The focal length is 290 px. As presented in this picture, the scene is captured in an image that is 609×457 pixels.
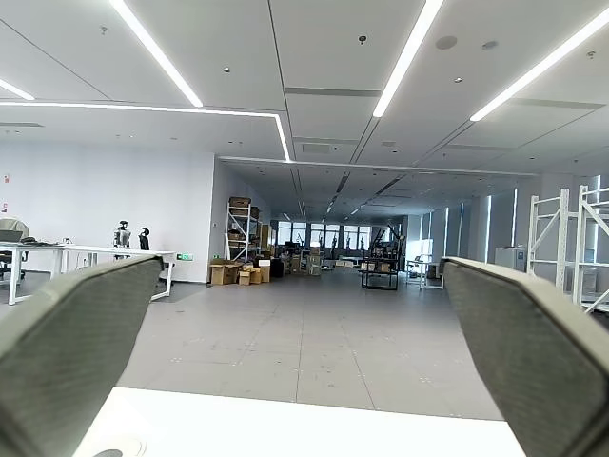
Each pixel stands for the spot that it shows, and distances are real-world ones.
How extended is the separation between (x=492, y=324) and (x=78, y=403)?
93 millimetres

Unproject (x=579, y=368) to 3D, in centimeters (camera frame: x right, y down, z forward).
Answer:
(4.5, 2.0, 4.6)

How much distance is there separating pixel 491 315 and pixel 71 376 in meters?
0.092

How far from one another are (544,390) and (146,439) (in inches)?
16.86

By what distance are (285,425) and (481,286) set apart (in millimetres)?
397

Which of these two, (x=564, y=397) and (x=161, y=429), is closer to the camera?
(x=564, y=397)

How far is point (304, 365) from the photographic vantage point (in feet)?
6.900

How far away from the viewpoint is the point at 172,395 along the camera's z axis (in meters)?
0.440

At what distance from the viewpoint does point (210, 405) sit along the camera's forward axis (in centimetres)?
42.1

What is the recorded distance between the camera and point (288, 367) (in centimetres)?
205.8

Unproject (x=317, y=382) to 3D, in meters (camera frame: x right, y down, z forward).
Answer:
(0.088, 0.892, 1.885)

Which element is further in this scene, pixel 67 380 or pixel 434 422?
pixel 434 422

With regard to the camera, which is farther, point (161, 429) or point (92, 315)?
point (161, 429)

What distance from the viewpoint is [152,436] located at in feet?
1.156

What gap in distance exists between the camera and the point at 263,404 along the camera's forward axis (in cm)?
43.1

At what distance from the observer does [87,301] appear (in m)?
0.062

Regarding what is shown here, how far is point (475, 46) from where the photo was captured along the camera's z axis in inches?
80.13

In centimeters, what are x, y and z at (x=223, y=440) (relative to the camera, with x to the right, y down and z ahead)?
(-9.9, 23.8, 35.4)

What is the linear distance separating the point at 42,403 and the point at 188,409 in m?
0.424

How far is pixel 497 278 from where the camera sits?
0.064m
